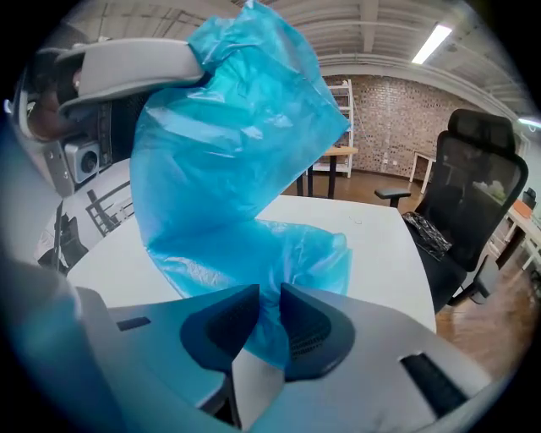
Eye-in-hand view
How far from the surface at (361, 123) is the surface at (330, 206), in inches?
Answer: around 138.3in
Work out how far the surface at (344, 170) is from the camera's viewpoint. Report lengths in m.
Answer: around 2.548m
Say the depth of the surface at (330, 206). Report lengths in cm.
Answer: around 21.5cm
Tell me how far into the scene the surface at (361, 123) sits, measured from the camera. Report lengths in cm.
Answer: around 215.4cm
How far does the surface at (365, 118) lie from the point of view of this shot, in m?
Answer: around 2.050m
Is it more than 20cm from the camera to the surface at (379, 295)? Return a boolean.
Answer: false
